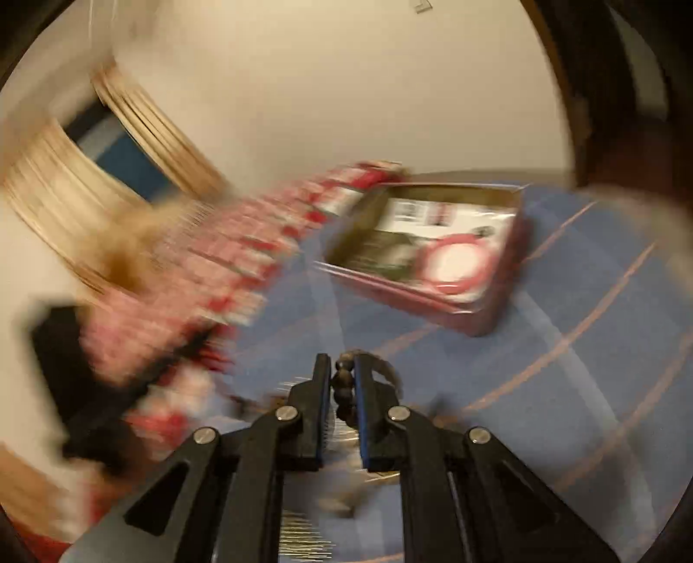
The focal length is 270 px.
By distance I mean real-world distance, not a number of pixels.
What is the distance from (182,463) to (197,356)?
122mm

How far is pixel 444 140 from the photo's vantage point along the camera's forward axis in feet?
3.784

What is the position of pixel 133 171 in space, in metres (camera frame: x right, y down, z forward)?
(-1.768, -1.069, 1.588)

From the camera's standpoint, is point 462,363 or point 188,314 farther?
point 188,314

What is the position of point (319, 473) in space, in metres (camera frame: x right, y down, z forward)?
(-0.015, 0.146, 0.183)

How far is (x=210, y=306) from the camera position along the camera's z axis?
50.2cm

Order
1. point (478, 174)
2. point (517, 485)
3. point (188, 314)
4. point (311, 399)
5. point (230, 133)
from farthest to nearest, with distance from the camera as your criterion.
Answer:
point (230, 133)
point (478, 174)
point (188, 314)
point (311, 399)
point (517, 485)

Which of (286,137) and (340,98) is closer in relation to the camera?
(340,98)

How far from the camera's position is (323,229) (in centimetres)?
42.4

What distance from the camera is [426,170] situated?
139.2 centimetres

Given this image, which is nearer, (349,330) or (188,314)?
(349,330)

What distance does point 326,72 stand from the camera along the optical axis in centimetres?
110.7

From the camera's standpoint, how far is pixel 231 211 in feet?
3.650

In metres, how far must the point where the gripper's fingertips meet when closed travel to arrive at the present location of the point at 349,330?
0.143

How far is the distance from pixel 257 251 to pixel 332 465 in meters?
0.441

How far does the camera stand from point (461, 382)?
0.175 meters

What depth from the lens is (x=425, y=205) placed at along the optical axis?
1.013ft

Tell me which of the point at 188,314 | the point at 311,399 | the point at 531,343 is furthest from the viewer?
the point at 188,314

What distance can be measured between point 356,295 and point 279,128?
191.4 centimetres

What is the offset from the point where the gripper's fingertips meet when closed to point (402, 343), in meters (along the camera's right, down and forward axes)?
(0.056, 0.006, 0.098)

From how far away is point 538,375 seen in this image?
14.1 centimetres

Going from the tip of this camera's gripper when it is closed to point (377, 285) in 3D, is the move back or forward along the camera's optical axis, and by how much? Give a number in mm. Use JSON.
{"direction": "forward", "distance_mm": 99}

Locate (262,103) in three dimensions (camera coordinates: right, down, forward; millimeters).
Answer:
(-553, -1405, 1515)

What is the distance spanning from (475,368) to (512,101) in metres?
1.271

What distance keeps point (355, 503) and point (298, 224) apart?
0.479 metres

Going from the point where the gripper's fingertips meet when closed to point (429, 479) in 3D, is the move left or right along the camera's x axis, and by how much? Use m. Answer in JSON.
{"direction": "right", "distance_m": 0.021}

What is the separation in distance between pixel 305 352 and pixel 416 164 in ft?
4.855
